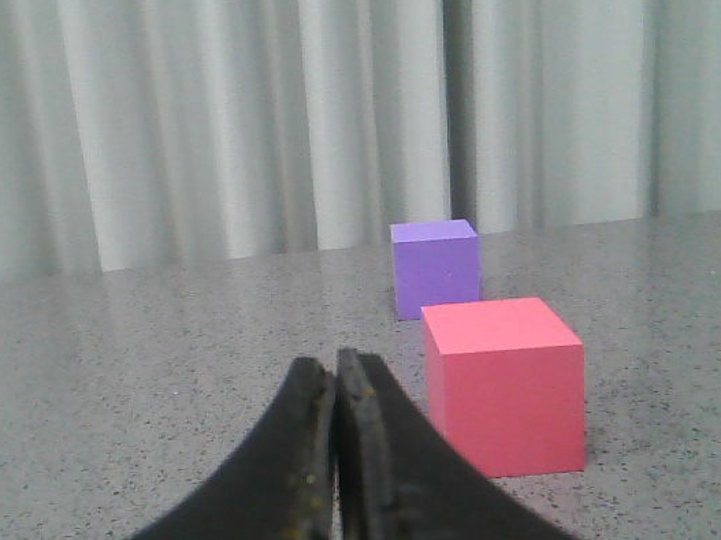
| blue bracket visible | No |
| Distance (point (x=562, y=444), point (x=133, y=146)) | 54.5 cm |
| the red-pink cube camera distance | 29.1 cm |
